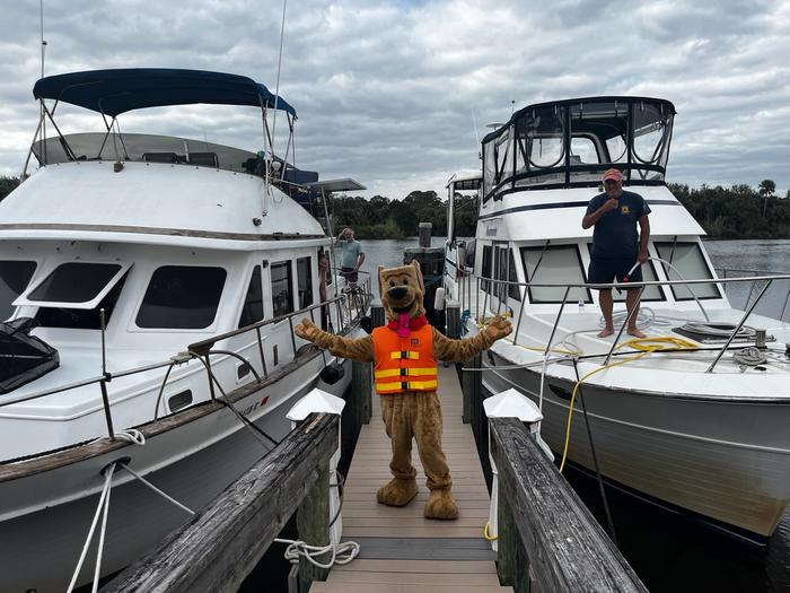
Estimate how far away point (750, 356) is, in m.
4.176
